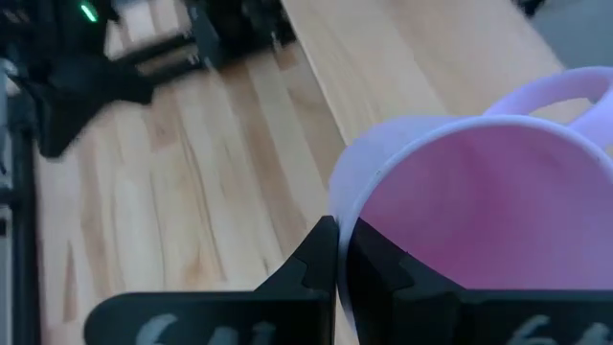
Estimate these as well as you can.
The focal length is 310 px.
The vector from the surface at 474,267 to the surface at 143,54 has a length of 54.8 centimeters.
The vector from the surface at 124,223 to the surface at 508,325 has a length of 48.1 centimeters.
Taking depth into account, the surface at 460,27 and the surface at 429,103 are 8.6 centimeters apart.
Along the camera's viewing axis, the surface at 429,103 is 26.2 centimeters out.
